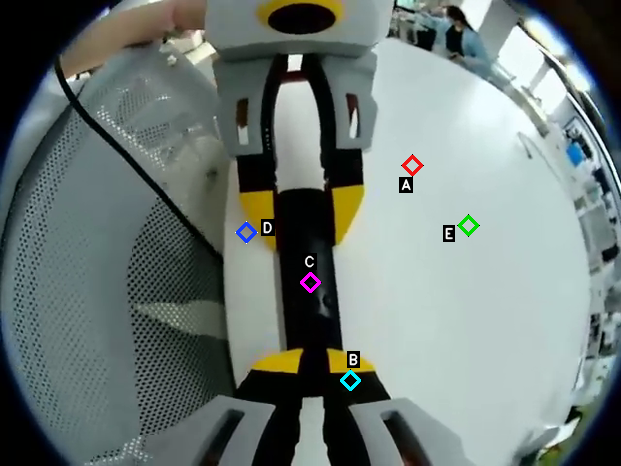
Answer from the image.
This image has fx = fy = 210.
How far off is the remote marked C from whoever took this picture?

13.1 cm

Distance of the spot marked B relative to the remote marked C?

7.2 cm

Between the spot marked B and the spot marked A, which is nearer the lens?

The spot marked B

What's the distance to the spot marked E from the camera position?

16.4 cm

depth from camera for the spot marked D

15.3 cm

